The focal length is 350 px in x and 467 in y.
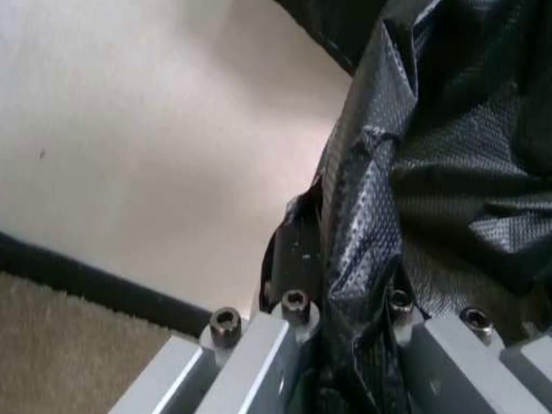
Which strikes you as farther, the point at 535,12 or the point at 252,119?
the point at 252,119

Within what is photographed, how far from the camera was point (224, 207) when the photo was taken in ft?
1.330

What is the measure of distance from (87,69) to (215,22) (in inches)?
4.43

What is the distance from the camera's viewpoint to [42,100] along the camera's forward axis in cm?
32.0

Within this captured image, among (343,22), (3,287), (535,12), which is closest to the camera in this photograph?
(535,12)

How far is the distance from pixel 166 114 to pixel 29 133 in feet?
0.426

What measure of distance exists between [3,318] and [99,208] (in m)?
0.157

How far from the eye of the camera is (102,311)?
501mm

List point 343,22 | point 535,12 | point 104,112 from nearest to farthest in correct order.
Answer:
point 535,12 → point 343,22 → point 104,112

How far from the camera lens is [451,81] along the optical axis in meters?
0.138

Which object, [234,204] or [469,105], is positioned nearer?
[469,105]

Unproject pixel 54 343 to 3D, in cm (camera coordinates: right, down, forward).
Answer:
(-27.4, 12.7, 44.7)

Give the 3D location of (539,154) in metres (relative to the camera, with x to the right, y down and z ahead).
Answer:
(0.113, -0.017, 0.145)

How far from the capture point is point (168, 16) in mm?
282

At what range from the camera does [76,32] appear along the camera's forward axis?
284 millimetres

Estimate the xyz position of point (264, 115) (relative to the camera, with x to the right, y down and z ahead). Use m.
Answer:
(-0.011, -0.065, 0.337)

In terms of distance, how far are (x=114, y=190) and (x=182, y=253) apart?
4.15 inches

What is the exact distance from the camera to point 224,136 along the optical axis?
348mm

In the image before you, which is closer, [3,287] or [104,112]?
[104,112]

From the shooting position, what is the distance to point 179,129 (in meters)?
0.341

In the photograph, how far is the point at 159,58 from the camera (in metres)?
0.300

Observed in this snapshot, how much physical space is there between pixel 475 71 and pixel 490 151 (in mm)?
27
